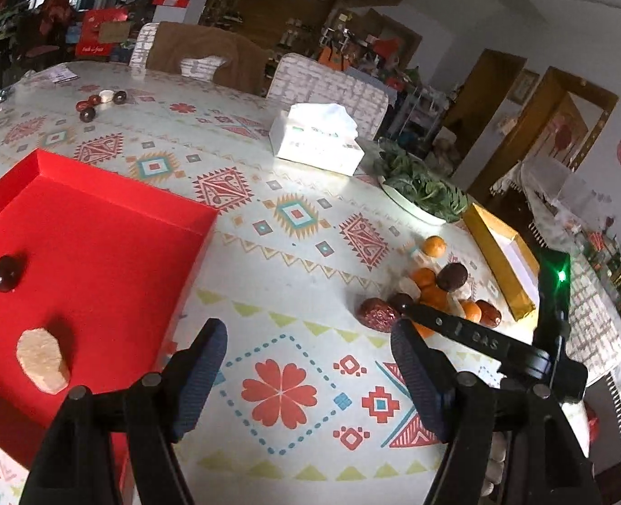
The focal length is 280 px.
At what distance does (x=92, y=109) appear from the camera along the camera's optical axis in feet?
0.922

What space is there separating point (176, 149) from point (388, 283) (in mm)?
315

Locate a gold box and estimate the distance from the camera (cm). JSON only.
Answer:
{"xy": [506, 260], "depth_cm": 42.5}

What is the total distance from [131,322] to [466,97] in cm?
410.9

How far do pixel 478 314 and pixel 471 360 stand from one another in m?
0.058

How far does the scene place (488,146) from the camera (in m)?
2.398

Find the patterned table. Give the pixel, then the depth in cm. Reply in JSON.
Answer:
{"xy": [293, 269], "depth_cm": 26.1}

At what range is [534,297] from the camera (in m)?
0.486

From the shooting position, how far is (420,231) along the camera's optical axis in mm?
431

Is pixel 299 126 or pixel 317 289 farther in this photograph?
pixel 299 126

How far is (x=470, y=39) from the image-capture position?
279.9cm

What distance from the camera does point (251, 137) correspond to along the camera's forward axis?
0.422 metres

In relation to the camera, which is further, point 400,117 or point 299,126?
point 400,117

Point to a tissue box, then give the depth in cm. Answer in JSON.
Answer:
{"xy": [315, 138], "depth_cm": 38.8}

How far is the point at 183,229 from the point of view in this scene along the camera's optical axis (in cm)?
23.3

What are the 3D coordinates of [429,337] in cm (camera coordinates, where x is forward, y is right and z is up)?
(27.0, 12.7, -9.1)

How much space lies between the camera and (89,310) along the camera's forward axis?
14.7cm

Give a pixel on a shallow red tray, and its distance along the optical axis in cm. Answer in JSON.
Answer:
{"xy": [98, 233], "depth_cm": 18.8}

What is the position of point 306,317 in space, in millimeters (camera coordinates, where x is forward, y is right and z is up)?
(231, -3, -54)

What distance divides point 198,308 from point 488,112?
11.704ft

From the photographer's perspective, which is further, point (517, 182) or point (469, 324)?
point (517, 182)
